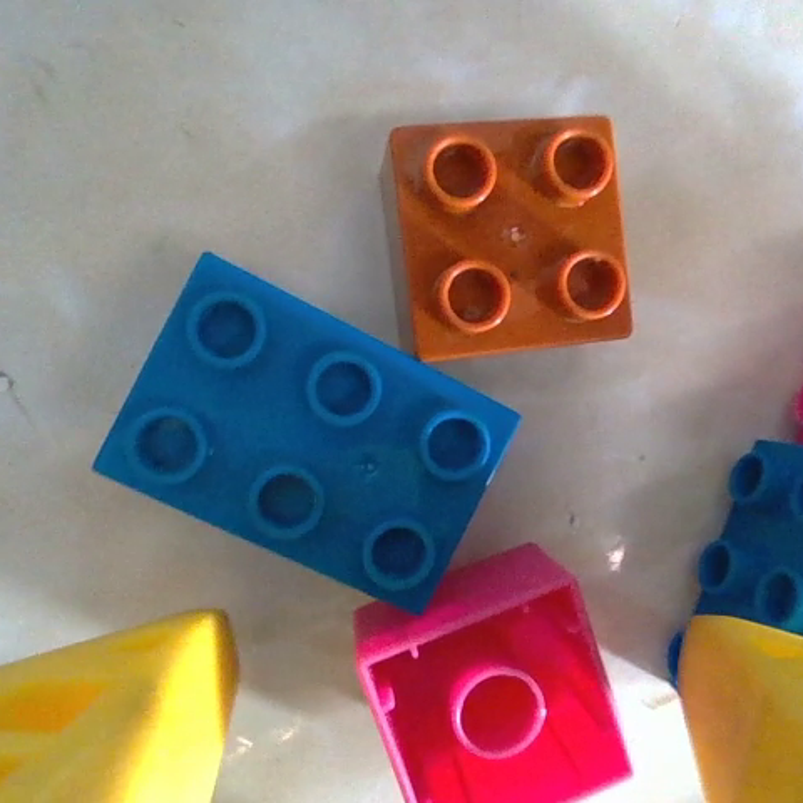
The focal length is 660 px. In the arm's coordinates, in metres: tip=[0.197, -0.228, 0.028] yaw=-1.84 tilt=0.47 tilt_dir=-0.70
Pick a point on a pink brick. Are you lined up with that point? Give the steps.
Pink brick: pixel (487, 686)
Spot straight below the gripper: (458, 647)
Error right in the picture: about 0.003 m
Error up in the picture: about -0.003 m
Picture right, in the arm's axes = (cos(yaw), sin(yaw)) = (cos(-1.84), sin(-1.84)) = (-0.266, -0.964)
Picture up, in the arm's axes = (-sin(yaw), cos(yaw)) = (0.964, -0.266)
Move = error right * picture right + error up * picture up = 0.003 * (-0.266, -0.964) + (-0.003) * (0.964, -0.266) = (-0.004, -0.002) m
Target = tip + move = (0.197, -0.228) + (-0.004, -0.002) = (0.193, -0.230) m
Length of the move = sqrt((-0.004)^2 + (-0.002)^2) = 0.004 m
Lined up (within 0.02 m)? 0.004 < 0.02, so yes
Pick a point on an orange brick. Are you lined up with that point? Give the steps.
Orange brick: pixel (502, 209)
Spot straight below the gripper: (458, 647)
Error right in the picture: about 0.005 m
Error up in the picture: about 0.061 m
Picture right, in the arm's axes = (cos(yaw), sin(yaw)) = (cos(-1.84), sin(-1.84)) = (-0.266, -0.964)
Picture up, in the arm's axes = (-sin(yaw), cos(yaw)) = (0.964, -0.266)
Move = error right * picture right + error up * picture up = 0.005 * (-0.266, -0.964) + 0.061 * (0.964, -0.266) = (0.057, -0.021) m
Target = tip + move = (0.197, -0.228) + (0.057, -0.021) = (0.254, -0.249) m
Length of the move = sqrt(0.057^2 + (-0.021)^2) = 0.061 m
Lined up (within 0.02 m)? 0.061 >= 0.02, so no
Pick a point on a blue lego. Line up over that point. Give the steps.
Blue lego: pixel (271, 422)
Spot straight below the gripper: (458, 647)
Error right in the picture: about -0.026 m
Error up in the picture: about 0.032 m
Picture right, in the arm's axes = (cos(yaw), sin(yaw)) = (cos(-1.84), sin(-1.84)) = (-0.266, -0.964)
Picture up, in the arm's axes = (-sin(yaw), cos(yaw)) = (0.964, -0.266)
Move = error right * picture right + error up * picture up = -0.026 * (-0.266, -0.964) + 0.032 * (0.964, -0.266) = (0.038, 0.017) m
Target = tip + move = (0.197, -0.228) + (0.038, 0.017) = (0.235, -0.211) m
Length of the move = sqrt(0.038^2 + 0.017^2) = 0.042 m
Lined up before moving (within 0.02 m)? 0.042 >= 0.02, so no
